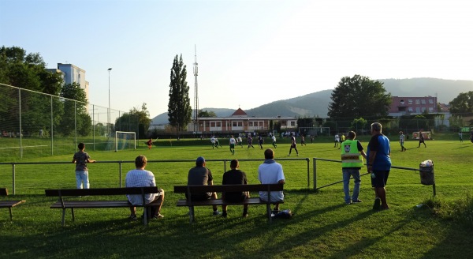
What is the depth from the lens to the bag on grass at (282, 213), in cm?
767.2
